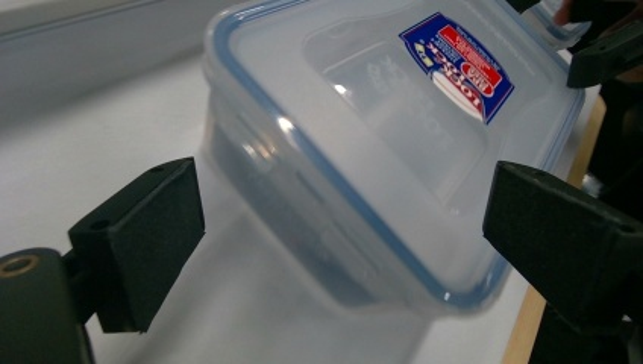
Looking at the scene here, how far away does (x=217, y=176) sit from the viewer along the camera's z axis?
0.154 meters

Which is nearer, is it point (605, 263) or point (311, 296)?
point (605, 263)

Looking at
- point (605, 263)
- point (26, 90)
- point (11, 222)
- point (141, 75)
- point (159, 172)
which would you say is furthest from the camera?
point (141, 75)

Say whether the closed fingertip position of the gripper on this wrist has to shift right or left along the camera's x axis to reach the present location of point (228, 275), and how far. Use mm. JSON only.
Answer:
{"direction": "left", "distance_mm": 49}

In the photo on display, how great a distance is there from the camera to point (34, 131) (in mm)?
132

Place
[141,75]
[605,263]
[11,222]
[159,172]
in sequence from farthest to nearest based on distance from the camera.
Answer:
[141,75]
[11,222]
[159,172]
[605,263]

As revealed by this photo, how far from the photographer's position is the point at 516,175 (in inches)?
3.30

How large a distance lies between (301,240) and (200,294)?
4.7cm

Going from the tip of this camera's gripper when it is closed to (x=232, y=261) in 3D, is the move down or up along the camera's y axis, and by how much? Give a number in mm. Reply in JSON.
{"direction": "down", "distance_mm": 32}

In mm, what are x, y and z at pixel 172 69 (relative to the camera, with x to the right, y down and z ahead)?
(-77, -59, 169)

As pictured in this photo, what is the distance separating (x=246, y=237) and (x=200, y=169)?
0.038m

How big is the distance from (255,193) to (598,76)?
0.623 feet

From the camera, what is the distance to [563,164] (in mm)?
285

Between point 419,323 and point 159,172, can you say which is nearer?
point 159,172

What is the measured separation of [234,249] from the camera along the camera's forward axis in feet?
0.467

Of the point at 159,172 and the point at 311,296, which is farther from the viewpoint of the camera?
the point at 311,296

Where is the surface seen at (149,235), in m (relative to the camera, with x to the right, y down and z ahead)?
(-0.038, 0.012, 0.072)

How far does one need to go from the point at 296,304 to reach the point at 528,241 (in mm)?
96

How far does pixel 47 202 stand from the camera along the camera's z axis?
0.123 m

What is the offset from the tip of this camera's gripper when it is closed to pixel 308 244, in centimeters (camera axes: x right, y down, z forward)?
(-1.6, 2.6, 3.7)

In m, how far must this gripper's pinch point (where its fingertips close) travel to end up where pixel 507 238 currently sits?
0.048

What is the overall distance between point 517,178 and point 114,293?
95 mm

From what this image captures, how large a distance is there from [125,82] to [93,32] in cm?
3.2

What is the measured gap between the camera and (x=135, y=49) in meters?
0.166

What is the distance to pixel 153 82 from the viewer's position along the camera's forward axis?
0.162 metres

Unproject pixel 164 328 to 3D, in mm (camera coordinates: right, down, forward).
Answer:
(-58, 54, 120)

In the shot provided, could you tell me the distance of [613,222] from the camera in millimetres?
63
